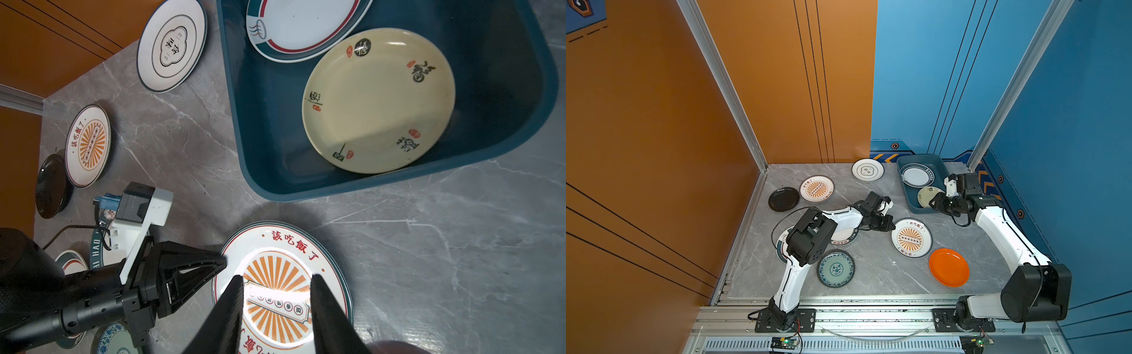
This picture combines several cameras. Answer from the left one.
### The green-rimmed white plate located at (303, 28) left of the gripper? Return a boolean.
False

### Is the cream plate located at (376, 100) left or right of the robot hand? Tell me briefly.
Easy: right.

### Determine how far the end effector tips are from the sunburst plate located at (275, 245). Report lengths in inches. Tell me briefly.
Roughly 6.4in.

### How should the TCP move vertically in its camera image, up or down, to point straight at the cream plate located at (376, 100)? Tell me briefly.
I'd say up.

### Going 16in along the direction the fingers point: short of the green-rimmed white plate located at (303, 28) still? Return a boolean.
False

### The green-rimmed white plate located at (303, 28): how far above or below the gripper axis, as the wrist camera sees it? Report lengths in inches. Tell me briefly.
Should be 5.2in up.

